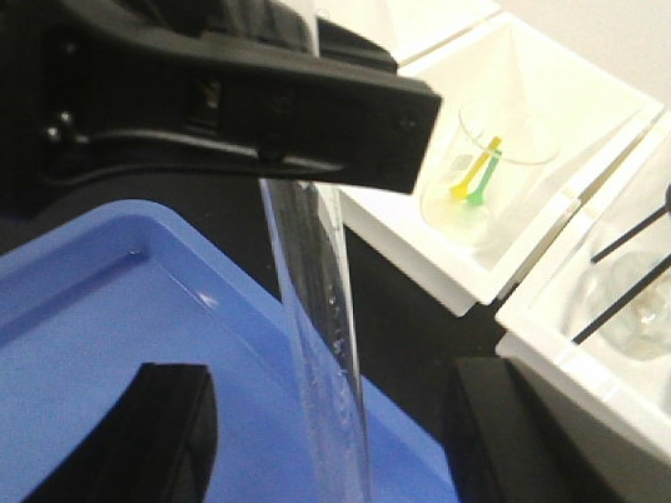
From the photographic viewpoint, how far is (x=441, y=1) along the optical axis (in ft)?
1.913

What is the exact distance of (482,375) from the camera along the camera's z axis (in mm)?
105

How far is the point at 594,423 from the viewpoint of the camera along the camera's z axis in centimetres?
8.8

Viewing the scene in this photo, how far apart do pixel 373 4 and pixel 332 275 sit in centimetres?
52.0

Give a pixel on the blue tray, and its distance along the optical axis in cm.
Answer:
(59, 373), 36.6 cm

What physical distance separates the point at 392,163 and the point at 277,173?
2.2cm

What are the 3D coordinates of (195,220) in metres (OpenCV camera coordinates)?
(-0.106, -0.023, 0.472)

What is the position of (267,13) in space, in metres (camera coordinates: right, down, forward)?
(-0.014, -0.049, 0.126)

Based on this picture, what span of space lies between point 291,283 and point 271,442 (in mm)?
241

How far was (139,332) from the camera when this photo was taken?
15.57 inches

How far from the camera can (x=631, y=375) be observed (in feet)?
1.485

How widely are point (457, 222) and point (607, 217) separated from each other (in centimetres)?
11.6

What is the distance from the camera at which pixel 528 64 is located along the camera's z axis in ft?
1.775

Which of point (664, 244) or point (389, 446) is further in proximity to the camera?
point (664, 244)

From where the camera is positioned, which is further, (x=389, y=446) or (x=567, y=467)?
(x=389, y=446)

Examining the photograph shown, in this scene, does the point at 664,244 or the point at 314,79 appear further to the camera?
the point at 664,244

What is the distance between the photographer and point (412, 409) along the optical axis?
0.410m

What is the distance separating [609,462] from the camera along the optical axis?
7.7 centimetres
